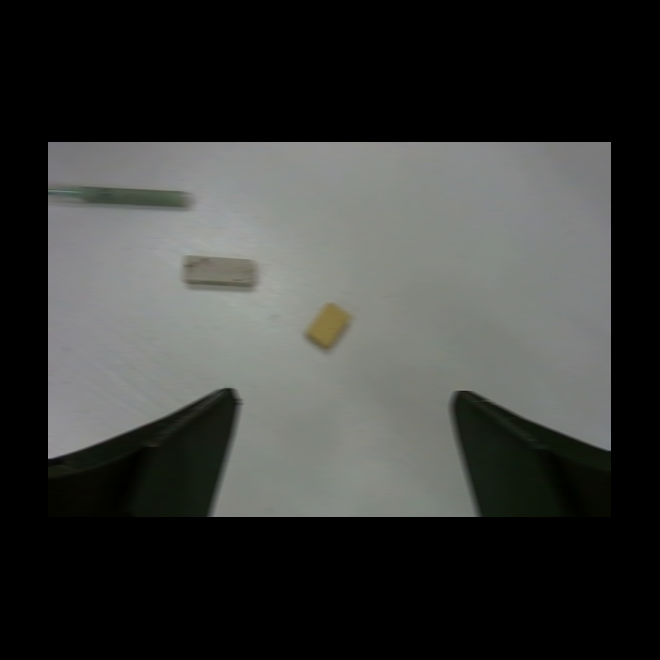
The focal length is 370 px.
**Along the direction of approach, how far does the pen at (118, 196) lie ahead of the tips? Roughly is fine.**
Approximately 200 mm.

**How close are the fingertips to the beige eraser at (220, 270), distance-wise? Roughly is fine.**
About 186 mm straight-line.

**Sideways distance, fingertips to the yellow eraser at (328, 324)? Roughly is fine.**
Close to 12 mm to the left.

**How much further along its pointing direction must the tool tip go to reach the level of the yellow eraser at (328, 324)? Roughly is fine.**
Roughly 123 mm.

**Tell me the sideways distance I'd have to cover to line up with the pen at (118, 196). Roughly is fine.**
From here, 183 mm to the left.

